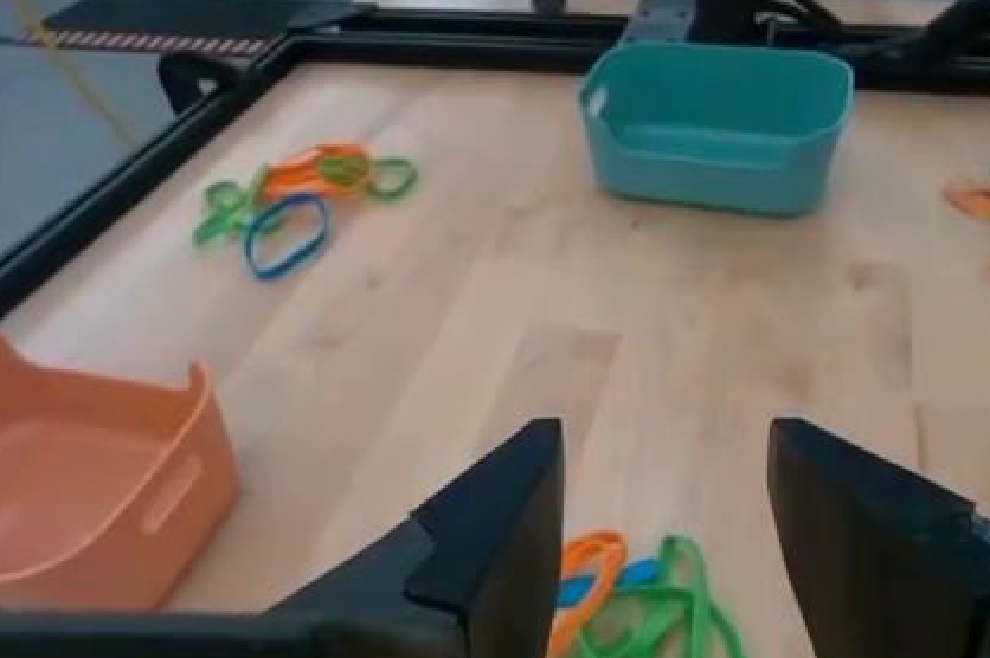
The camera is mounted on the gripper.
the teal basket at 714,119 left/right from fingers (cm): right by 6.5
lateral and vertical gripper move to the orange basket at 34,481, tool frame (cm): left by 26.0 and down by 12.2
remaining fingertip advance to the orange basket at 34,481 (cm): 19.6
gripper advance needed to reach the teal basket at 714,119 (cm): 42.4
